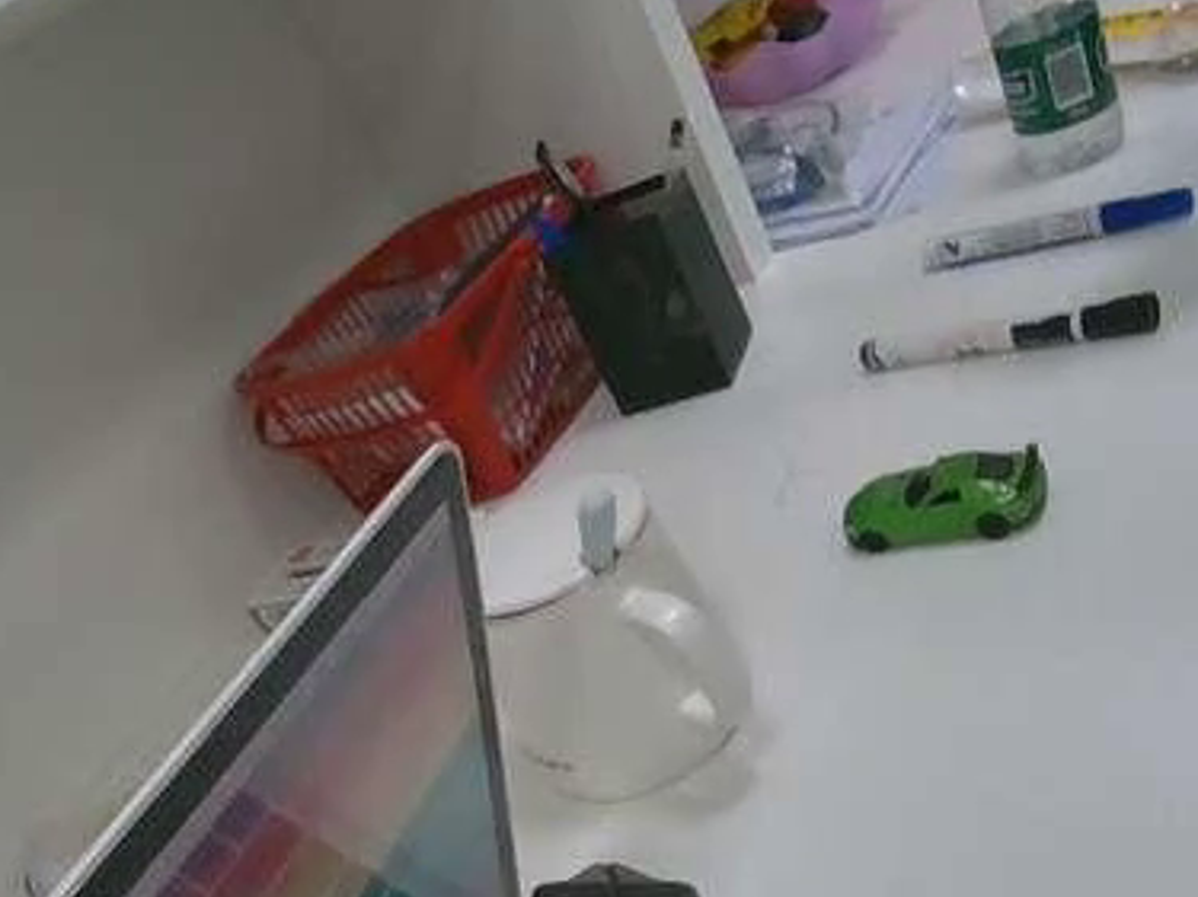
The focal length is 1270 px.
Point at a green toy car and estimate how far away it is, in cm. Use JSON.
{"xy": [959, 499], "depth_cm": 48.7}
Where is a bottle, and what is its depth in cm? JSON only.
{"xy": [1043, 23], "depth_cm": 67.8}
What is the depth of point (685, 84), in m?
0.765
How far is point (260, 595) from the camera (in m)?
0.733
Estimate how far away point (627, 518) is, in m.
0.438
